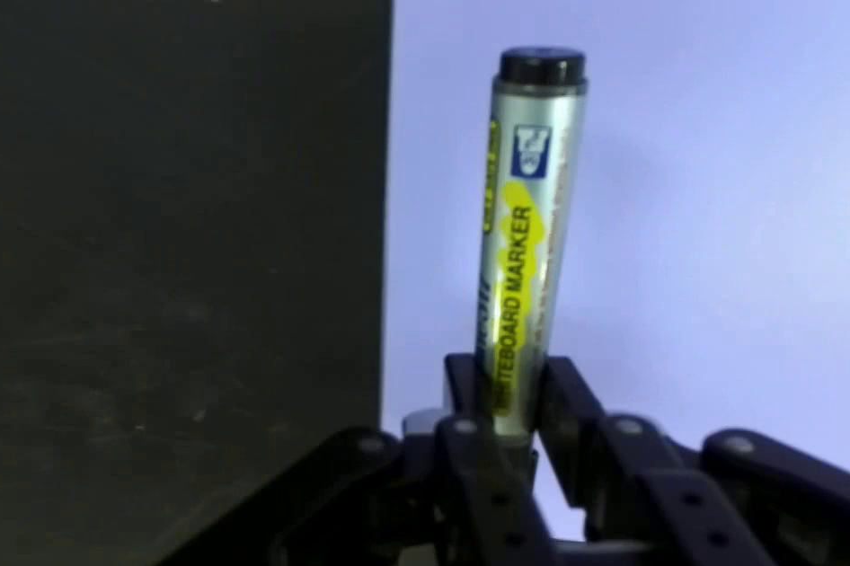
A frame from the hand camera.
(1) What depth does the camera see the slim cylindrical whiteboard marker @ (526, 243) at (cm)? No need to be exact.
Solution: About 14cm from the camera.
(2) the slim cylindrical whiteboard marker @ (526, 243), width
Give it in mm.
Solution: Just about 17mm.
